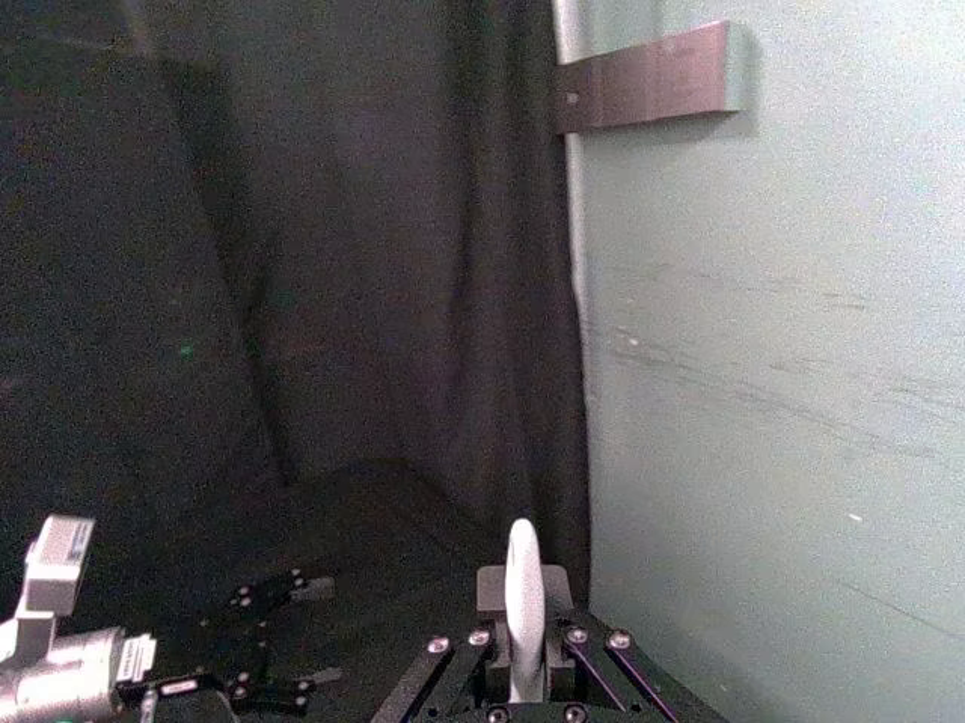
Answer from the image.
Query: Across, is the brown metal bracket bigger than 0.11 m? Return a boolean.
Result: False
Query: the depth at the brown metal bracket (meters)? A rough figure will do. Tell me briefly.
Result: Depth: 0.63 m.
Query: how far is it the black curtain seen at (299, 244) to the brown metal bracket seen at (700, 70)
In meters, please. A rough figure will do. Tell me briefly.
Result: They're about 0.54 m apart.
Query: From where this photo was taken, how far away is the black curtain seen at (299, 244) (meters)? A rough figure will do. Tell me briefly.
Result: The camera is 0.82 m from the black curtain seen at (299, 244).
